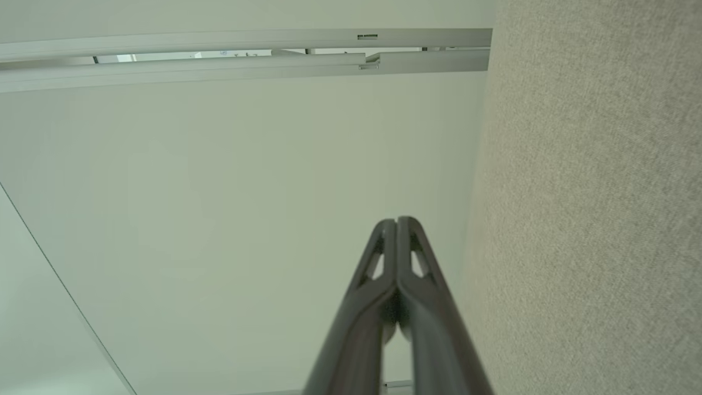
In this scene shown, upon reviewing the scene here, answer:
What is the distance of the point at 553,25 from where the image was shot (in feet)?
0.760

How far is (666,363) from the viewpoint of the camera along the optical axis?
0.152 m

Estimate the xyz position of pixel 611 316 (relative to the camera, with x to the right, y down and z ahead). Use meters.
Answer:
(0.137, 0.063, 0.186)

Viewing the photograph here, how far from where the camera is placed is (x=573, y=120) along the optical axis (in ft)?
0.695

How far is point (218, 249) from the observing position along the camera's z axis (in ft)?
2.852

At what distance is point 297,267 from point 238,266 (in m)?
0.134

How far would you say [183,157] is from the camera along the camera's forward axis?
2.469ft

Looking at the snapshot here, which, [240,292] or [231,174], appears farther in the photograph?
[240,292]

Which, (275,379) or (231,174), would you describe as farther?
(275,379)

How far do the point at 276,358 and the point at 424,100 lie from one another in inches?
31.53

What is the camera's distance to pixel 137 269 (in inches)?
35.02

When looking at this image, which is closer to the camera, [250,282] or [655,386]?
[655,386]

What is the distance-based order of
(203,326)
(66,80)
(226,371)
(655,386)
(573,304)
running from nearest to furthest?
(655,386) < (573,304) < (66,80) < (203,326) < (226,371)

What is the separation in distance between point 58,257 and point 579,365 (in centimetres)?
101.7

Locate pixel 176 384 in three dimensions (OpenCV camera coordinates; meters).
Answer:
(-0.494, 0.533, 1.108)

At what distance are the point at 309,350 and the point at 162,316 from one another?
0.384 meters

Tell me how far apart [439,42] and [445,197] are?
0.319 metres

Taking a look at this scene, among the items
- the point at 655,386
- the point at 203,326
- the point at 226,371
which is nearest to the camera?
the point at 655,386

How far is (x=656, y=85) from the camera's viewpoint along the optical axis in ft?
0.490

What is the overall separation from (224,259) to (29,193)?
39.4 cm

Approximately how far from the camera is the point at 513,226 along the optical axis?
306 mm

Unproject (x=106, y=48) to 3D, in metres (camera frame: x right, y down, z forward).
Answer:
(-0.398, -0.244, 0.643)

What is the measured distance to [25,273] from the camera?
893 millimetres
